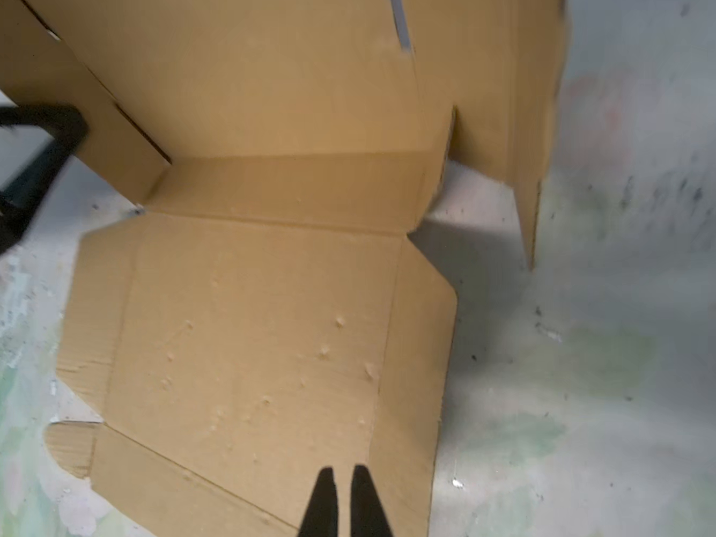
farther-by the spot at <214, 132> vs the spot at <554, 483>: 59 millimetres
farther-by the spot at <177, 156> vs the spot at <266, 120>: 51 millimetres
farther-by the spot at <261, 216> vs the spot at <391, 438>: 46 millimetres
the spot at <189, 70> range from camera: 184 millimetres
